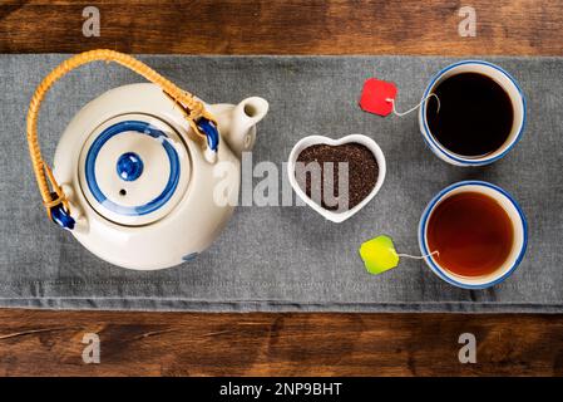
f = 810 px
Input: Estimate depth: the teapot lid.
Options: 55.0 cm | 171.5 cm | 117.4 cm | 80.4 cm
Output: 55.0 cm
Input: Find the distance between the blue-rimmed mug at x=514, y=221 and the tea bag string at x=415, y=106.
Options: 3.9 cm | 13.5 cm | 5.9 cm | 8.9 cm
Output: 13.5 cm
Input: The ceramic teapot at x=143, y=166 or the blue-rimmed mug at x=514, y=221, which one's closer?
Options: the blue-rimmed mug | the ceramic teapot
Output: the ceramic teapot
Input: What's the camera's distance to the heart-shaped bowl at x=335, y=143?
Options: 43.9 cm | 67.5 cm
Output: 67.5 cm
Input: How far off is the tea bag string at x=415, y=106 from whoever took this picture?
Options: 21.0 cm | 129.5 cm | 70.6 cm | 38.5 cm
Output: 70.6 cm
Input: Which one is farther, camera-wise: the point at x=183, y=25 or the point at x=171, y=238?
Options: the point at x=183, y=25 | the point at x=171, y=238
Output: the point at x=183, y=25
